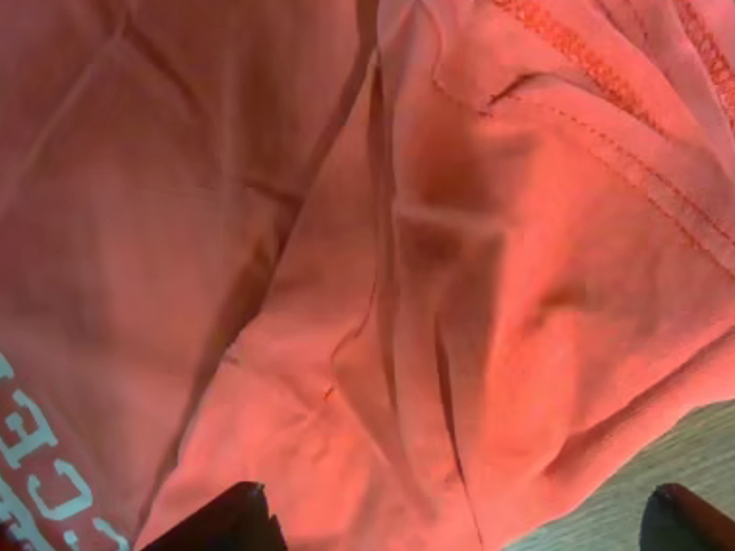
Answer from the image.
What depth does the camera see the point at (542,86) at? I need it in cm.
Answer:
About 15.7 cm from the camera.
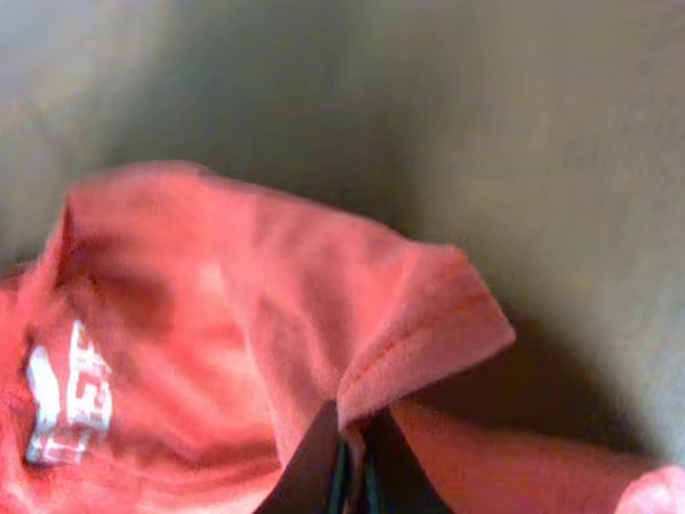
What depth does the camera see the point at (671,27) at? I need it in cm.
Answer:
About 17.1 cm from the camera.
